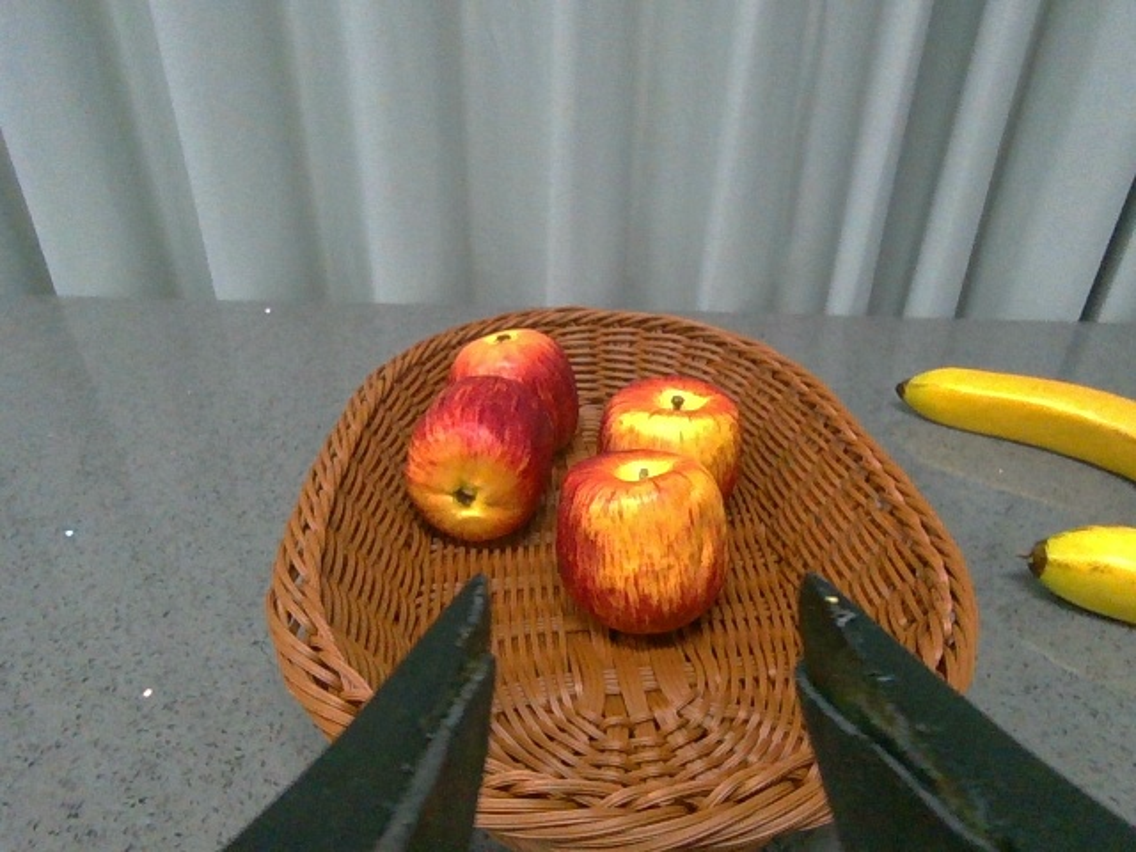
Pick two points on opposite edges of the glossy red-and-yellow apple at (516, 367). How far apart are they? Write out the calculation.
Physical span: about 6.7 cm
Opposite edges: (474, 340), (578, 409)
Span in the image = sqrt((578 - 474)^2 + (409 - 340)^2) = 125 px
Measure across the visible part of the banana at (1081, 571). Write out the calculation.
Physical span: about 3.4 cm
Opposite edges: (1081, 528), (1081, 606)
Span in the image = 606 - 528 = 78 px
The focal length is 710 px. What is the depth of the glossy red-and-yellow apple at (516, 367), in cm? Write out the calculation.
Distance = focal length * physical span / span in the image = 710 * 6.7 / 125 = 38.1 cm
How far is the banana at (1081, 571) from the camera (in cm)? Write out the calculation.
Distance = focal length * physical span / span in the image = 710 * 3.4 / 78 = 30.9 cm
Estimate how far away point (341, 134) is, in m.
0.60
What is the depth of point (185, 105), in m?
0.57
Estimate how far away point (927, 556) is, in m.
0.24
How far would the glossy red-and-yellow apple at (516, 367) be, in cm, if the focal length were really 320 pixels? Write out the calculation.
Distance = focal length * physical span / span in the image = 320 * 6.7 / 125 = 17.2 cm
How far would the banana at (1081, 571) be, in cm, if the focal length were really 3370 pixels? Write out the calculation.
Distance = focal length * physical span / span in the image = 3370 * 3.4 / 78 = 146.9 cm
